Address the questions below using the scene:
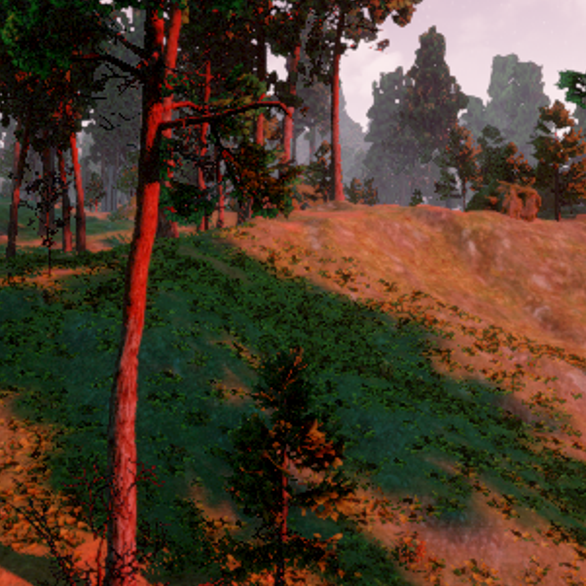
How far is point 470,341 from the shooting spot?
114 ft

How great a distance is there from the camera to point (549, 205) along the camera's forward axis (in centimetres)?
7321

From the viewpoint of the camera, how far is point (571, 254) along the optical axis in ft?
150

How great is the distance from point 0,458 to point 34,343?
5979 millimetres

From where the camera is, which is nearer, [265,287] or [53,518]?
[53,518]

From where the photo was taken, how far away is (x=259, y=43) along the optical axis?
40.2 metres

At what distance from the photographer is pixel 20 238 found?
57996mm

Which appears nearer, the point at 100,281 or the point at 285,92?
the point at 100,281

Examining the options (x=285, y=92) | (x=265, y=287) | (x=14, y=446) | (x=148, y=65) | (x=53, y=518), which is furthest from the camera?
(x=285, y=92)

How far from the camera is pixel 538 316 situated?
41.2 metres

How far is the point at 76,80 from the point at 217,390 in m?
26.5

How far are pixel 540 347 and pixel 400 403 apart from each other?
12.9 meters

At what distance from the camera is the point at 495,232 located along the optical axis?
152 feet

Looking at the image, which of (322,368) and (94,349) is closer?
(94,349)

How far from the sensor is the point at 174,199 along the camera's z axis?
14.3 m

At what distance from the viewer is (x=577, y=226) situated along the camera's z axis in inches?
1989

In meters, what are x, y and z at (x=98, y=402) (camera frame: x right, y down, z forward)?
(-6.73, 3.68, 20.96)

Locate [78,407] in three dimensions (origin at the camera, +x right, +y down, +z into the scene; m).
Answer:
(-7.26, 3.82, 20.53)

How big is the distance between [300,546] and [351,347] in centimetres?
1720

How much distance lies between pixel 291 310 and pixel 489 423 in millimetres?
9951

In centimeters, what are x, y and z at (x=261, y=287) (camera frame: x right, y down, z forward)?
(-189, -45, 3369)

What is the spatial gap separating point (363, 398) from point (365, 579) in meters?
8.17

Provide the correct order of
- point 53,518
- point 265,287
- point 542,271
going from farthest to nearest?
point 542,271
point 265,287
point 53,518
